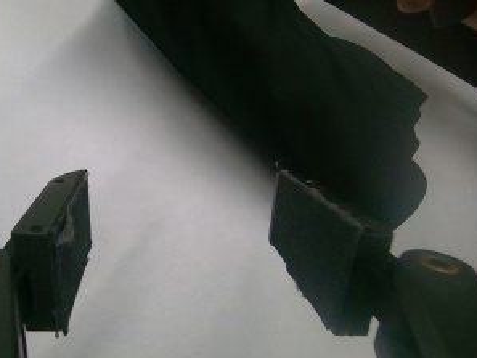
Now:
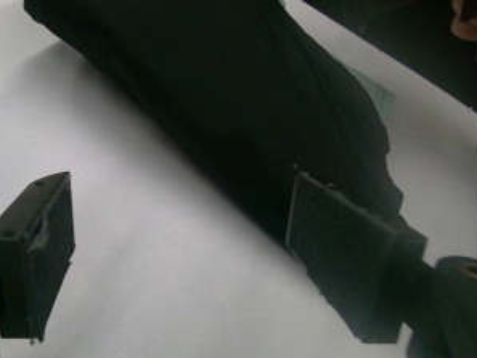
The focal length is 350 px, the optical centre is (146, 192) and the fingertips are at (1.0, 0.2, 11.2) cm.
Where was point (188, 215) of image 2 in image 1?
[202, 207]
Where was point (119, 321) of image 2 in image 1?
[133, 316]
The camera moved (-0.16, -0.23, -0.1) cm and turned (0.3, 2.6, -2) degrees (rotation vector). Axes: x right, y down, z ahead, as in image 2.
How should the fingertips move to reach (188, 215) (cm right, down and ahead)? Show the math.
In image 1: (202, 207)
Lens distortion: small
Without the rotation = (202, 207) rotated by (-0.3, -2.6, 2) degrees = (185, 210)
Parallax in y = 210 - 215 = -5 px, too small to triangulate
Depth by eye ≈ 19.6 cm
Right of the camera = (x - centre x) × depth / focal length = (188 - 146) × 19.6 / 350 = 2.4 cm
Down from the camera = (y - centre y) × depth / focal length = (215 - 192) × 19.6 / 350 = 1.3 cm
Offset = (right, down, depth) - fingertips = (2.4, 1.3, 19.6) - (1.0, 0.2, 11.2) = (1.4, 1.1, 8.4) cm
Between the fingers? no
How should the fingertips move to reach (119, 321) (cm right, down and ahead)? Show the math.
In image 1: (133, 316)
Lens distortion: small
Without the rotation = (133, 316) rotated by (-0.3, -2.6, 2) degrees = (113, 318)
Parallax in x = 113 - 119 = -6 px, too small to triangulate
Depth by eye ≈ 15.8 cm
Right of the camera = (x - centre x) × depth / focal length = (119 - 146) × 15.8 / 350 = -1.2 cm
Down from the camera = (y - centre y) × depth / focal length = (321 - 192) × 15.8 / 350 = 5.8 cm
Offset = (right, down, depth) - fingertips = (-1.2, 5.8, 15.8) - (1.0, 0.2, 11.2) = (-2.2, 5.6, 4.6) cm
Between the fingers? no
